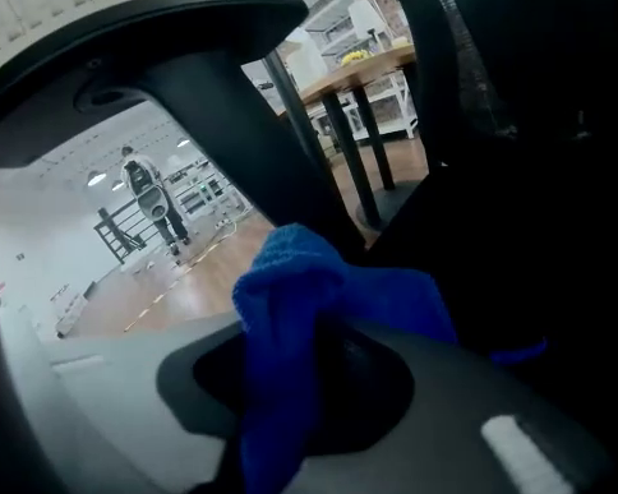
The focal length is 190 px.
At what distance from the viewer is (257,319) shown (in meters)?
0.080

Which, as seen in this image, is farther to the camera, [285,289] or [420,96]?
[420,96]

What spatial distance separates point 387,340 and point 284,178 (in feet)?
0.346

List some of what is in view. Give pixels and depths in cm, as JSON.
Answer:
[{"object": "bunched blue terry cloth", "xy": [300, 310], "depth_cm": 8.9}]

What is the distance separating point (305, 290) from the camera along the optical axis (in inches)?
3.53

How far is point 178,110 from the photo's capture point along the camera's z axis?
7.1 cm

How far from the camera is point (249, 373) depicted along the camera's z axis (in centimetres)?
8.1

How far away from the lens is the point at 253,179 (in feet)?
0.360

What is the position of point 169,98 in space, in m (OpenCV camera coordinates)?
(-0.072, -0.074, 0.066)

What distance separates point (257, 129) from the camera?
99 mm

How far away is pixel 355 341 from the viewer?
3.14 inches

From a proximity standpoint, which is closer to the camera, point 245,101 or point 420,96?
point 245,101

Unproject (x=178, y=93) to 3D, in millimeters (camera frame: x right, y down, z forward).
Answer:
(-68, -78, 67)

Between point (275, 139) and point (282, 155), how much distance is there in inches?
0.44

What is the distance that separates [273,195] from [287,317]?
7.5 centimetres

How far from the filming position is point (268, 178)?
11.5 cm
